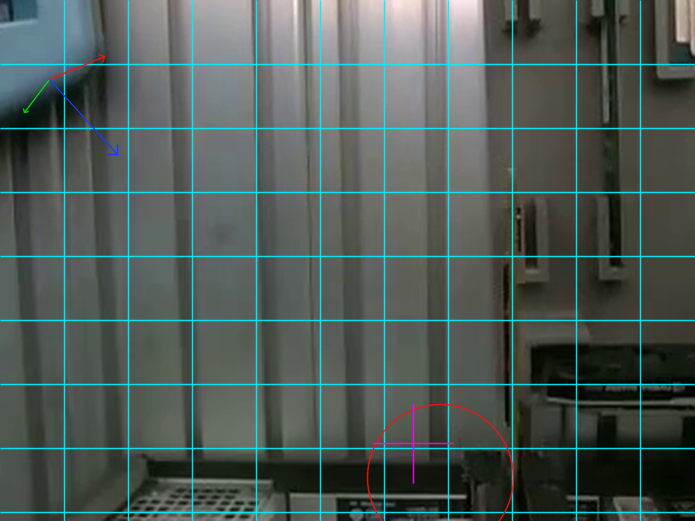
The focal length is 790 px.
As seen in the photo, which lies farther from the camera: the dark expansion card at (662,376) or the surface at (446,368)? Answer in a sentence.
Comparing the dark expansion card at (662,376) with the surface at (446,368), the object at greater depth is the surface at (446,368).

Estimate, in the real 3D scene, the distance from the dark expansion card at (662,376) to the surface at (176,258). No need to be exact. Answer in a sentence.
Going straight from the dark expansion card at (662,376) to the surface at (176,258) covers 22 cm.

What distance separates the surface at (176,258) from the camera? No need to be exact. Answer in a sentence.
The photo places the surface at (176,258) at a depth of 38 cm.

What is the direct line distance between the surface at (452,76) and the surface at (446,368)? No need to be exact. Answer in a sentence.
From the surface at (452,76) to the surface at (446,368) it is 13 cm.

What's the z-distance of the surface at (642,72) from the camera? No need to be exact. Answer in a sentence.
Seen from the camera, the surface at (642,72) lies at a depth of 32 cm.

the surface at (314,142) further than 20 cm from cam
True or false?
True.

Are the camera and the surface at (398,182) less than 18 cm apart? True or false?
False.

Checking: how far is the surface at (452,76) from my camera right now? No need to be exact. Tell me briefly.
The surface at (452,76) sits 35 cm from the camera.

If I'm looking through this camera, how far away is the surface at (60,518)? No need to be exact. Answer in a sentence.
From the viewpoint of this photo, the surface at (60,518) is 34 cm away.

